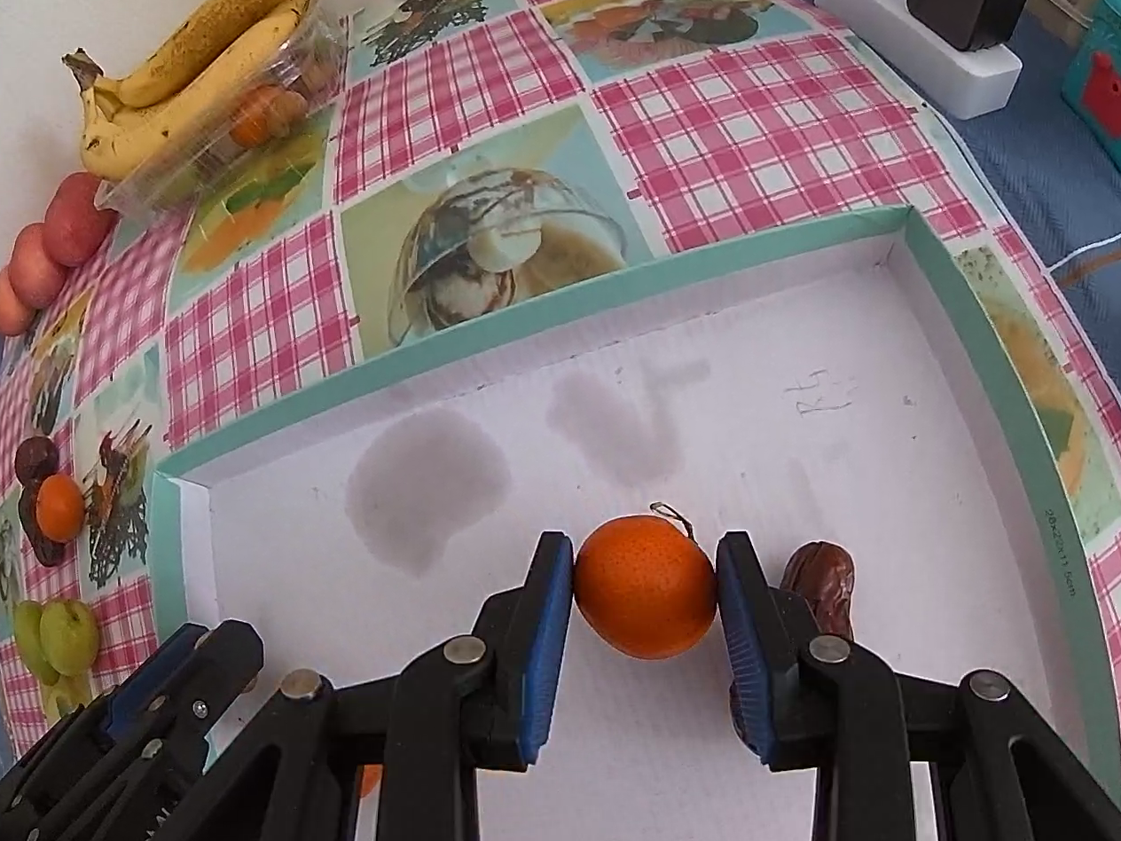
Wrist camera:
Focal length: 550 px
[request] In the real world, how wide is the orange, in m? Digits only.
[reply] 0.031
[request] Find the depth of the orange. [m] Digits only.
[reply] 0.110
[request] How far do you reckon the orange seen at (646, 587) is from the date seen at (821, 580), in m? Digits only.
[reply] 0.045
